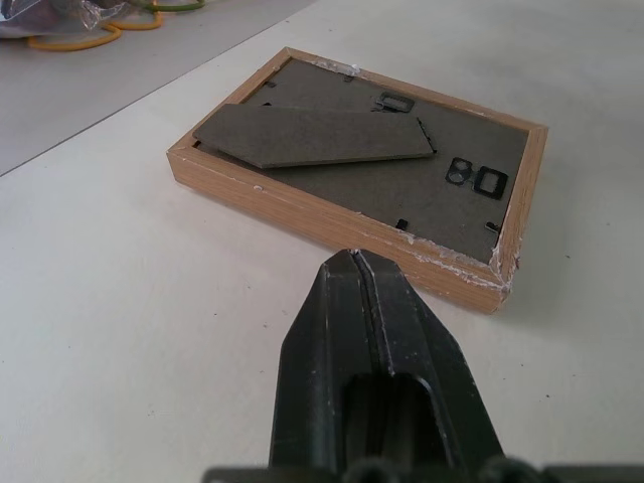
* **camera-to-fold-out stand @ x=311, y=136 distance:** 19 cm.
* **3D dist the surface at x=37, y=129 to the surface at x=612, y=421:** 31 cm.
